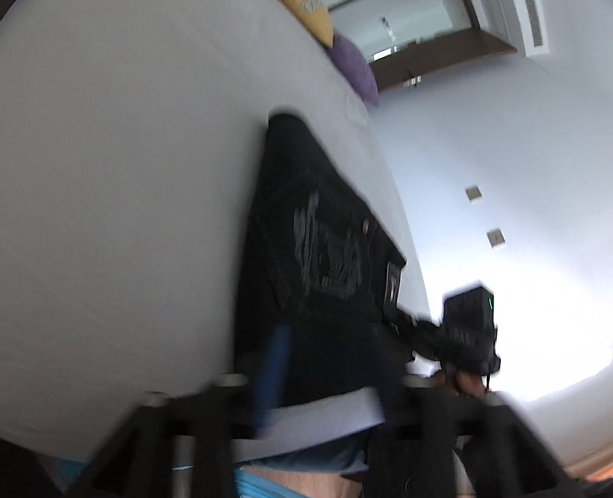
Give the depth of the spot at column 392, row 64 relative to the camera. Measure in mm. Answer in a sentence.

The spot at column 392, row 64 has a depth from the camera of 2214 millimetres.

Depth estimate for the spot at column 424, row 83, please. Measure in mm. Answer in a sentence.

The estimated depth of the spot at column 424, row 83 from the camera is 2016 millimetres.

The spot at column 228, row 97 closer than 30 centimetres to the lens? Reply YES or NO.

YES

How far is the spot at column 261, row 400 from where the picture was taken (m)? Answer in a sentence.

The distance from the camera to the spot at column 261, row 400 is 0.07 metres.

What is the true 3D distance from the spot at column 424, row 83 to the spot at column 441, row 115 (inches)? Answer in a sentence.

Between the spot at column 424, row 83 and the spot at column 441, row 115, the distance is 20 inches.

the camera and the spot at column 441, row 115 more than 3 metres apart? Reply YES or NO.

NO

